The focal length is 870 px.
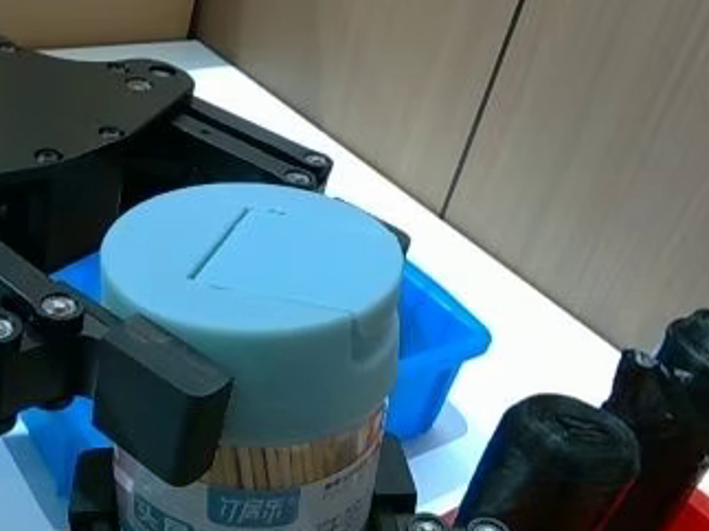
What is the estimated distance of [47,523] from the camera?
15.32 inches

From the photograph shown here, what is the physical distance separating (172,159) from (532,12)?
0.515m

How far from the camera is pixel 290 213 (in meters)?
0.137

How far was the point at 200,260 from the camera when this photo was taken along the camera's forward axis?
0.406 feet

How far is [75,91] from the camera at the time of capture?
0.173 meters

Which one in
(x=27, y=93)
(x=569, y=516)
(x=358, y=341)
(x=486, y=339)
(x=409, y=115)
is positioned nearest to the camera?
(x=358, y=341)

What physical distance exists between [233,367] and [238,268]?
1.6 centimetres

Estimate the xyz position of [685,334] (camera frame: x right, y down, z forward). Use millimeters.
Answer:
(134, 28, 383)

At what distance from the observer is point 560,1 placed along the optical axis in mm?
627

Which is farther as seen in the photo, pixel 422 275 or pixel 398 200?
pixel 398 200

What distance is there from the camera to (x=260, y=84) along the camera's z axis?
0.876 m

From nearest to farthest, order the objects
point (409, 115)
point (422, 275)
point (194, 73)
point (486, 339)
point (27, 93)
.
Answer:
point (27, 93)
point (486, 339)
point (422, 275)
point (409, 115)
point (194, 73)

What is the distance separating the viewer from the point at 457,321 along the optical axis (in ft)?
1.644

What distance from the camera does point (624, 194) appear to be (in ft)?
2.059

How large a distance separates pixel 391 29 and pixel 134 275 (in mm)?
651

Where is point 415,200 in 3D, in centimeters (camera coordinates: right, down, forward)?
(5.1, -5.7, 76.1)

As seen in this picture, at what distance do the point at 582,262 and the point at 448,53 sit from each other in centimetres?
19.3

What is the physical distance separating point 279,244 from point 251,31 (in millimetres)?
780

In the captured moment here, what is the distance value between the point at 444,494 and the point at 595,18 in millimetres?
339

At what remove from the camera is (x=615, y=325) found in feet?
2.149

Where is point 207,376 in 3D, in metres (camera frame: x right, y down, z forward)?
(-0.019, 0.015, 0.114)

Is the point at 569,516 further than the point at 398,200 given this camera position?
No

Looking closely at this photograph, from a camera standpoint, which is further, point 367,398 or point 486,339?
point 486,339
